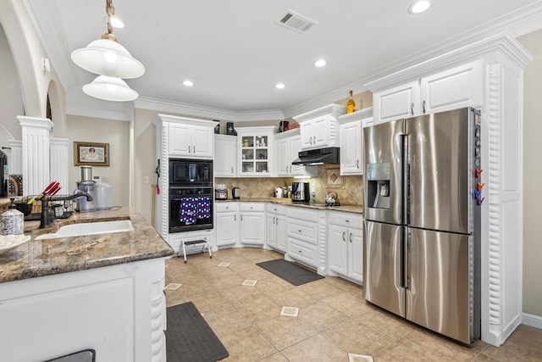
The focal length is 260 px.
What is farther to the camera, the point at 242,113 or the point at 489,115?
the point at 242,113

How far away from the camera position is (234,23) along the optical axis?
2.44m

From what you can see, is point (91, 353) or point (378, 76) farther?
point (378, 76)

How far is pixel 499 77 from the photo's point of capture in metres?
2.01

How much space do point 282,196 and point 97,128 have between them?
3.95m

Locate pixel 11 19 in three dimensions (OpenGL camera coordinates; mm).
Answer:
(-1830, 1141, -1859)

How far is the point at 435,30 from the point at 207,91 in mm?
3116

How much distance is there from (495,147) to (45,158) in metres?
3.88

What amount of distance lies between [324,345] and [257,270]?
176 centimetres

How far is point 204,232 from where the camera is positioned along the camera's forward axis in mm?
4512

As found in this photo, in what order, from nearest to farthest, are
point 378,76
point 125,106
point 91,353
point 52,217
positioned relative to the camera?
1. point 91,353
2. point 52,217
3. point 378,76
4. point 125,106

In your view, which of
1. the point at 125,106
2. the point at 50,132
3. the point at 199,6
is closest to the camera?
the point at 199,6

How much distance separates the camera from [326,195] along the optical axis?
431 cm

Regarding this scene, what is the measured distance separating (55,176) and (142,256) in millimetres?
2724

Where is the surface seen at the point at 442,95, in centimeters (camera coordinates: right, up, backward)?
(147, 73, -226)

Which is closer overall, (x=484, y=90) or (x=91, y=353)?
(x=91, y=353)

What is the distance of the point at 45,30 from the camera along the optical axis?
7.88ft

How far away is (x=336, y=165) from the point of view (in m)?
4.13

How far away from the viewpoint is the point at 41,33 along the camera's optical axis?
94.8 inches

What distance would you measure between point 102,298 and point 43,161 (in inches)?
84.1

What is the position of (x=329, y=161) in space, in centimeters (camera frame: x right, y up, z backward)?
(81, 27, -363)

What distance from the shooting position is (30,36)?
2.13 meters

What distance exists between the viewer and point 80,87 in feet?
13.8
